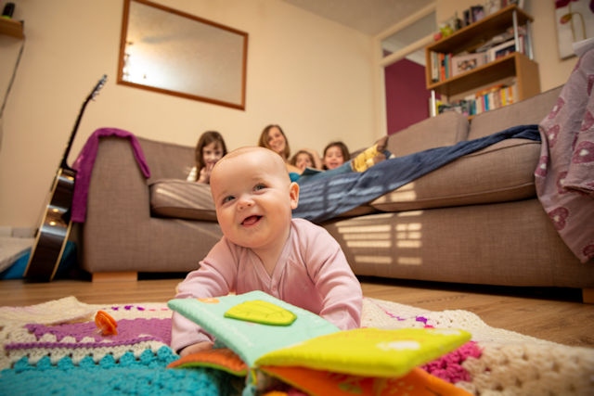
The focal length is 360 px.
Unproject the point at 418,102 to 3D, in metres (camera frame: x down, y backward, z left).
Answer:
(-1.39, -5.22, -1.76)

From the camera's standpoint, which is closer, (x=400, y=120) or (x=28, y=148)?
(x=28, y=148)

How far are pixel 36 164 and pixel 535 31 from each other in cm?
361

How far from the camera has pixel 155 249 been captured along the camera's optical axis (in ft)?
5.68

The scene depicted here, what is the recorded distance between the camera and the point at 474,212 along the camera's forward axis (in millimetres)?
1225

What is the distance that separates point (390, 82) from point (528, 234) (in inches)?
165

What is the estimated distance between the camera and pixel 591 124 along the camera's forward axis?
3.01 ft

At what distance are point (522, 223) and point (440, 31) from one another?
257 centimetres

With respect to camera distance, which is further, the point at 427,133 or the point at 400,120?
the point at 400,120

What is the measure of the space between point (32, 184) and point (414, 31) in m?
3.98

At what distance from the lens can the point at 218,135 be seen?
8.07ft

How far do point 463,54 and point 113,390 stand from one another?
11.1ft

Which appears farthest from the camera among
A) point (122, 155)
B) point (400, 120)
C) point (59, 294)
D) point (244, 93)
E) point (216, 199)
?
point (400, 120)

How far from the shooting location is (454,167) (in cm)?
127

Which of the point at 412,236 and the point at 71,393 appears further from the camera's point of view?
the point at 412,236

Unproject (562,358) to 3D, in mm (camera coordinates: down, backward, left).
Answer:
(139, -311, -230)

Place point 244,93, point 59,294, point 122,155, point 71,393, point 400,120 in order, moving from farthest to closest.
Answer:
point 400,120, point 244,93, point 122,155, point 59,294, point 71,393

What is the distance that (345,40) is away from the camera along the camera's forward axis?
13.1ft

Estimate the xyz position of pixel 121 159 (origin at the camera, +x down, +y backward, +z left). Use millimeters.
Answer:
(-184, -1702, 832)

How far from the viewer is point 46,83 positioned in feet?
7.82

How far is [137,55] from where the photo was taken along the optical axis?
2699mm

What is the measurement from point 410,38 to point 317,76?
54.9 inches

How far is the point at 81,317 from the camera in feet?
2.40
